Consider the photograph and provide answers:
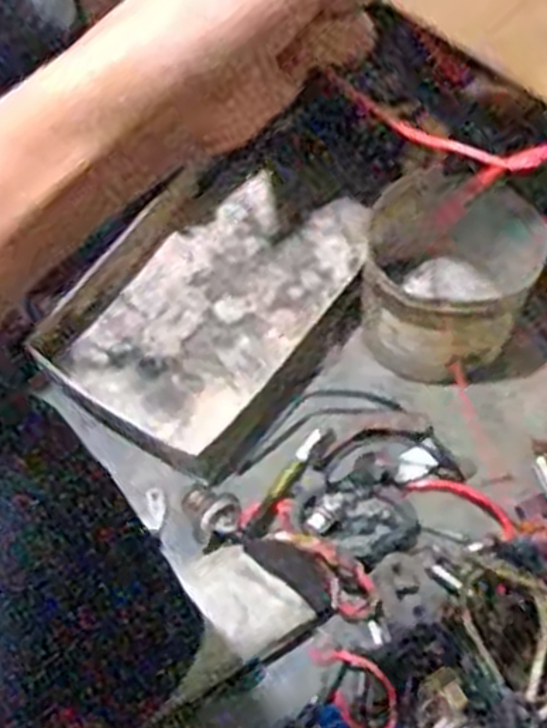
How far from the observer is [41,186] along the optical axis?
329 millimetres

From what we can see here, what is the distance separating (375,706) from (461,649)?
87 millimetres

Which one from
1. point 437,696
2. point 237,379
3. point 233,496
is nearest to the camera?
point 437,696

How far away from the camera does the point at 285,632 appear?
80.4 centimetres

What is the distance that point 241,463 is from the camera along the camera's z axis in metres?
0.89

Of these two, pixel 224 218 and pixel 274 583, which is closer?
pixel 274 583

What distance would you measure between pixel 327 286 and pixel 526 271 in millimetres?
184

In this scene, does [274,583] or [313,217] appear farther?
[313,217]

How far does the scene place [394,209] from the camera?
0.96 m

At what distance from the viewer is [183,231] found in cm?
102.8

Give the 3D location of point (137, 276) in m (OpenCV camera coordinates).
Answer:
(-0.132, -0.083, 1.000)

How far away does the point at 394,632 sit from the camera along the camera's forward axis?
0.80 m

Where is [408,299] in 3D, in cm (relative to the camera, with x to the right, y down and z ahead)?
(11.2, -5.2, 85.4)

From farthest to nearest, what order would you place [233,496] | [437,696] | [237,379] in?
1. [237,379]
2. [233,496]
3. [437,696]

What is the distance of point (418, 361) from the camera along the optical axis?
0.89 m

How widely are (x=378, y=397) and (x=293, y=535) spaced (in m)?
0.16

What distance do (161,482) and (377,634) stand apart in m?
0.23

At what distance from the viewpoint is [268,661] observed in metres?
0.80

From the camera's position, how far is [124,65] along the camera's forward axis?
0.32 metres

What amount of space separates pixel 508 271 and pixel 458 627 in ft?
1.10

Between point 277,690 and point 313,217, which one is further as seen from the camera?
point 313,217

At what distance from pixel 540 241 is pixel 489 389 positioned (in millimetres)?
136

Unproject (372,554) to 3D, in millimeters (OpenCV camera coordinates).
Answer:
(85, 162, 849)
